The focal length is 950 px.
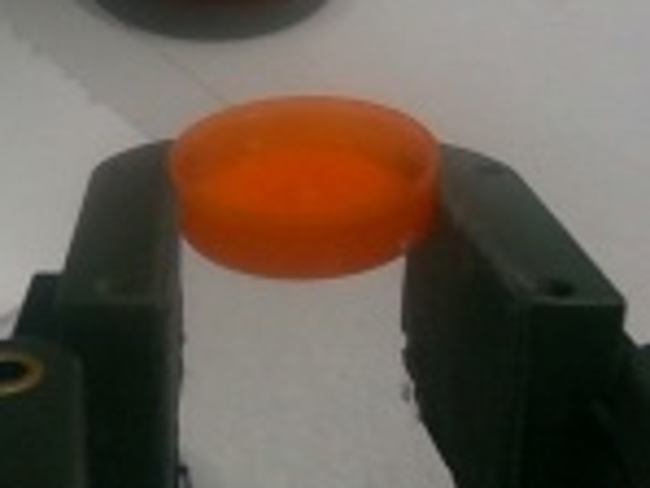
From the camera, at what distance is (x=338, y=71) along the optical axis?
216mm

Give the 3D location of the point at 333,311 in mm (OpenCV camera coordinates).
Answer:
(1, 12, 174)

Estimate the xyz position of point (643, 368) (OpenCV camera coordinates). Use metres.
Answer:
(0.024, 0.009, 0.075)

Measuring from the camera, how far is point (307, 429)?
6.25 inches

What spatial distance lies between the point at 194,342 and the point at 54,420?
0.102m

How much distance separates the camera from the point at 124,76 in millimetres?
207

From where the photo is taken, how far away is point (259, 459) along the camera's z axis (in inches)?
6.08

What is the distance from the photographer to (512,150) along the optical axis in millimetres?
206

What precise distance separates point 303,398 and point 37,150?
0.253 ft

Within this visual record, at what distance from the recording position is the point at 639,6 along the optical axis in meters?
0.242

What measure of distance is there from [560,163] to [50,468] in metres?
0.162

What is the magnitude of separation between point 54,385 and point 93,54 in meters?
0.157

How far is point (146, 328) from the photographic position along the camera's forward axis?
7.3 cm

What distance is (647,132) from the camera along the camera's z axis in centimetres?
21.3

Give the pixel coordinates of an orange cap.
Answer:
(303,185)
